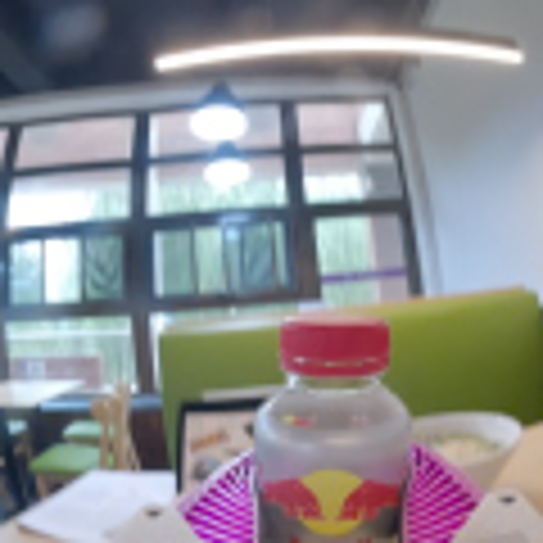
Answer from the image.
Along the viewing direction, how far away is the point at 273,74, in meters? 3.124 m.
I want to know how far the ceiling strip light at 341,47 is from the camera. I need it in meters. 1.109 m.
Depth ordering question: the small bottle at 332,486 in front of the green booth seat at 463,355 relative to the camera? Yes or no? Yes.
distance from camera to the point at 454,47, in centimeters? 106.2 cm.
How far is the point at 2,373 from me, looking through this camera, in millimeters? 2711 mm.
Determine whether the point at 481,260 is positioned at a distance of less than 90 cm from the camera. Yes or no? No.
